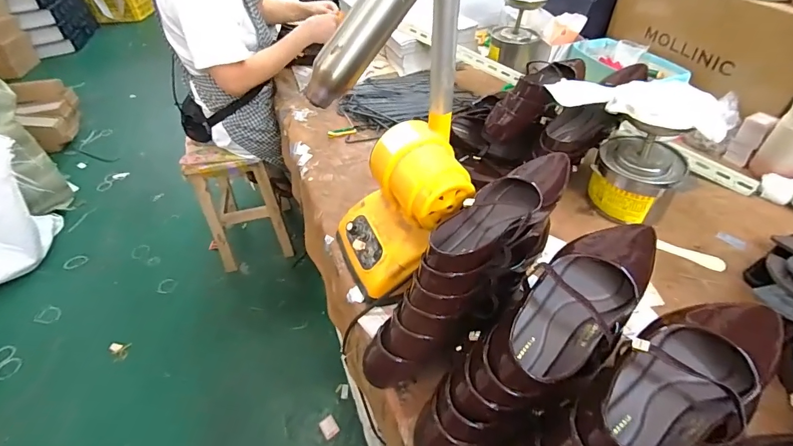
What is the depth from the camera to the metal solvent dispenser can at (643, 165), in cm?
69.3
